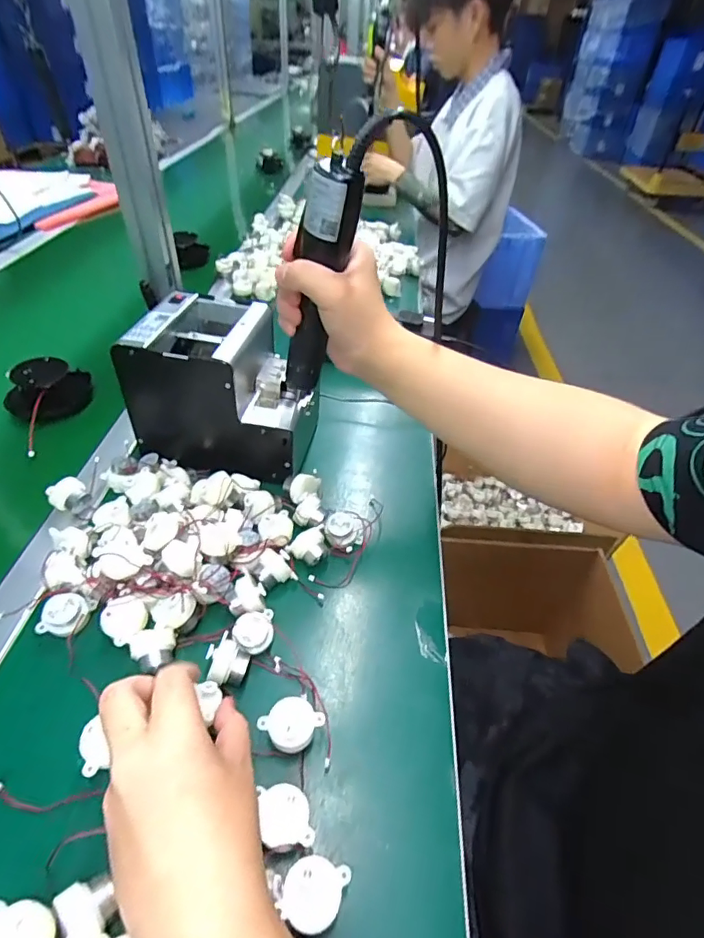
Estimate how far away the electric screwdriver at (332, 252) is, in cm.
41.4
